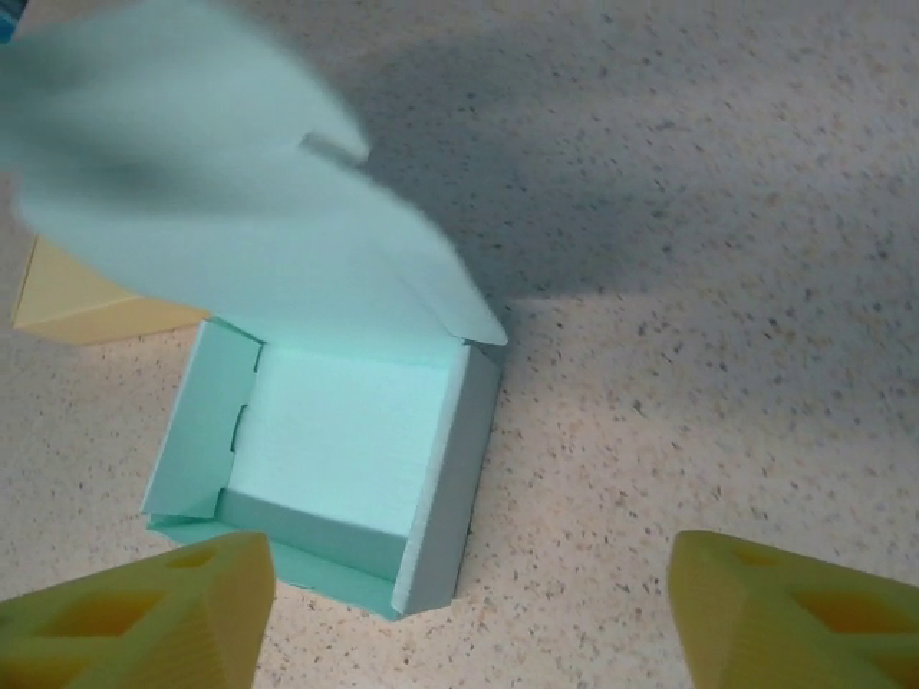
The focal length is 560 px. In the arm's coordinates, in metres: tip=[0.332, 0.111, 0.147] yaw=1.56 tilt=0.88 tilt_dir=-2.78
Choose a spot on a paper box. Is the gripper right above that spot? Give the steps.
Paper box: pixel (330, 427)
Going straight down, the gripper lands at: (615, 555)
Offset right in the image: about -0.134 m
Offset up in the image: about 0.062 m
Image right, in the arm's axes = (cos(yaw), sin(yaw)) = (cos(1.56), sin(1.56)) = (0.011, 1.000)
Image up, in the arm's axes = (-sin(yaw), cos(yaw)) = (-1.000, 0.011)
Move = offset right * image right + offset up * image up = -0.134 * (0.011, 1.000) + 0.062 * (-1.000, 0.011) = (-0.063, -0.133) m
Goal = tip + move = (0.332, 0.111) + (-0.063, -0.133) = (0.269, -0.022) m
Length of the move = sqrt((-0.063)^2 + (-0.133)^2) = 0.147 m
Lined up (within 0.02 m)? 0.147 >= 0.02, so no
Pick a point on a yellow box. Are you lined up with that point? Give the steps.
Yellow box: pixel (68, 305)
Going straight down, the gripper lands at: (615, 555)
Offset right in the image: about -0.305 m
Offset up in the image: about 0.144 m
Image right, in the arm's axes = (cos(yaw), sin(yaw)) = (cos(1.56), sin(1.56)) = (0.011, 1.000)
Image up, in the arm's axes = (-sin(yaw), cos(yaw)) = (-1.000, 0.011)
Move = offset right * image right + offset up * image up = -0.305 * (0.011, 1.000) + 0.144 * (-1.000, 0.011) = (-0.147, -0.303) m
Goal = tip + move = (0.332, 0.111) + (-0.147, -0.303) = (0.185, -0.192) m
Length of the move = sqrt((-0.147)^2 + (-0.303)^2) = 0.337 m
Lined up (within 0.02 m)? 0.337 >= 0.02, so no
